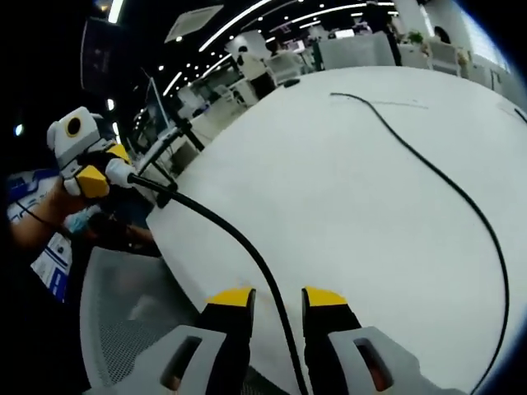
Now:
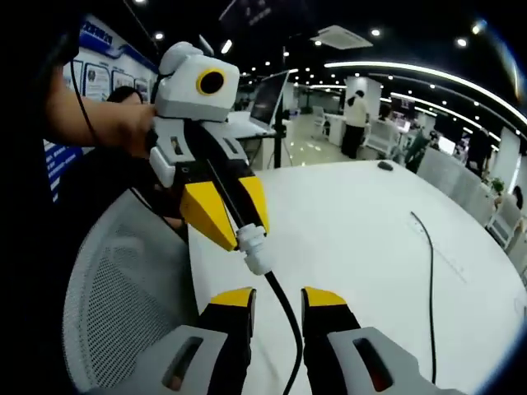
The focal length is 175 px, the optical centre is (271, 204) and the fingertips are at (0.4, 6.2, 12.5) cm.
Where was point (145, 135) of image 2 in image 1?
[61, 185]
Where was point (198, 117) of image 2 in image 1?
[82, 150]
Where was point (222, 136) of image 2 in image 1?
[100, 145]
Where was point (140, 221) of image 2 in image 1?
[115, 264]
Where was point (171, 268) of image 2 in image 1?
[158, 284]
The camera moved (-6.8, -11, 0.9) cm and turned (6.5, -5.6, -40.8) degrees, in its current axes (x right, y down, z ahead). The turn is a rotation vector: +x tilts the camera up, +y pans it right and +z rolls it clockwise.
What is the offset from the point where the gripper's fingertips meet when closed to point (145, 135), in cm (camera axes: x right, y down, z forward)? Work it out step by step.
Match in image 1: (61, 185)
Lens distortion: too large to triangulate
Estimated depth ≈ 13.5 cm
Right of the camera ≈ -13.0 cm
Down from the camera ≈ -7.2 cm
From the fingertips = (right, down, depth) − fingertips = (-13.0, -7.2, 13.5) − (0.4, 6.2, 12.5) = (-13.4, -13.4, 1.0) cm
Is that point where the fingertips would close? no
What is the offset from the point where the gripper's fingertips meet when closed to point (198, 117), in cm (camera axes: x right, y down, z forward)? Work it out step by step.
Match in image 1: (82, 150)
Lens distortion: too large to triangulate
Estimated depth ≈ 14.3 cm
Right of the camera ≈ -7.1 cm
Down from the camera ≈ -8.5 cm
From the fingertips = (right, down, depth) − fingertips = (-7.1, -8.5, 14.3) − (0.4, 6.2, 12.5) = (-7.5, -14.7, 1.8) cm
Is that point where the fingertips would close? no
